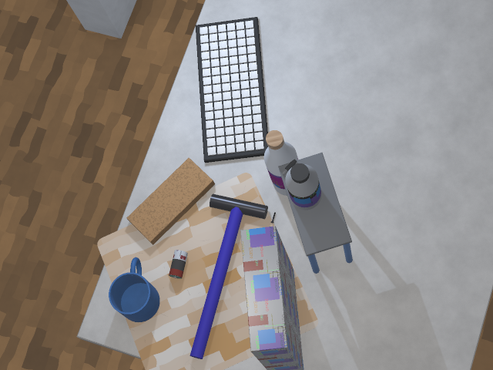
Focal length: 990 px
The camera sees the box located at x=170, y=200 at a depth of 1.92 m.
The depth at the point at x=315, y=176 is 1.62 m.
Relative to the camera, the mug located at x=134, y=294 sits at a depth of 1.89 m.
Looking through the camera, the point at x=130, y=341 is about 1.86 m away.
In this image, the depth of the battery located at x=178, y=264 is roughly 1.87 m.
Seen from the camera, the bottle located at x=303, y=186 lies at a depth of 1.61 m.
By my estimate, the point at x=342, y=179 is 1.90 m from the camera.
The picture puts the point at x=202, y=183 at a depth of 1.92 m.
